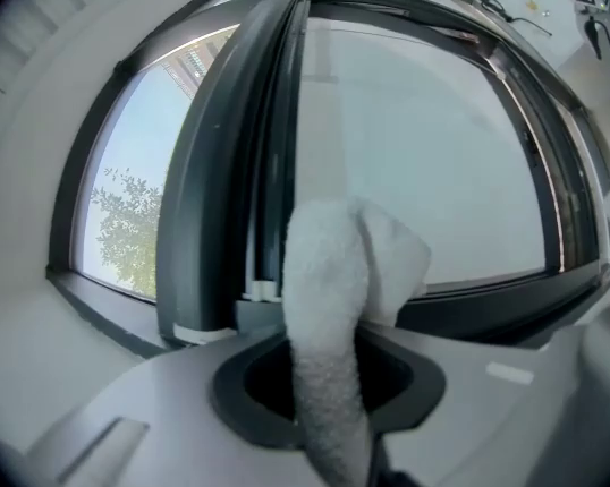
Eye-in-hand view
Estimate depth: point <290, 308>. approximately 9.2 centimeters
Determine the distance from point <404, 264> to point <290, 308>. approximately 7.8 centimeters
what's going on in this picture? a gripper is holding a fuzzy white cloth in front of a dark-framed window, with some green leaves and sky visible outside on the left.
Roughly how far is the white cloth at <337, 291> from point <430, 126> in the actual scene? approximately 32.8 centimeters
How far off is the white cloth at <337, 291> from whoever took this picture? approximately 9.1 centimeters
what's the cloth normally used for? a cloth like that is normally used for wiping and cleaning surfaces.
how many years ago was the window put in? can't tell from the photo
